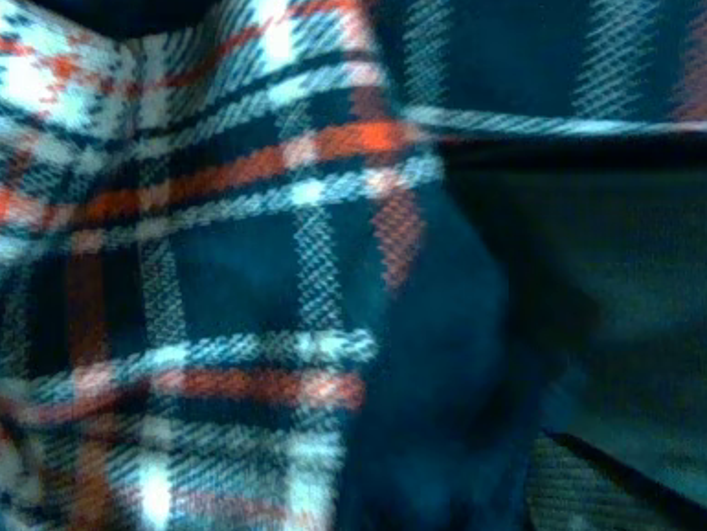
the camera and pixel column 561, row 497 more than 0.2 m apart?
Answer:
No.
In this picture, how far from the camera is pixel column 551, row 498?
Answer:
0.095 m.
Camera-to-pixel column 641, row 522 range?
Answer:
0.076 m.
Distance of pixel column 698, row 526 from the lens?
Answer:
0.070 m.
